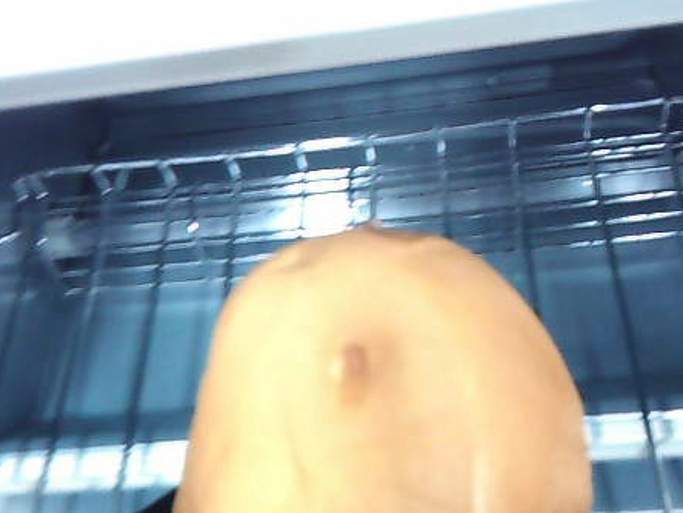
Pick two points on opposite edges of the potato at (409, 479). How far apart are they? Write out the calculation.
True size ≈ 5.3 cm
Edges: (183, 479), (589, 479)
Apparent size = 589 - 183 = 406 px
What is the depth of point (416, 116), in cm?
30.6
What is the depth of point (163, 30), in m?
0.09
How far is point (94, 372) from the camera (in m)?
0.26
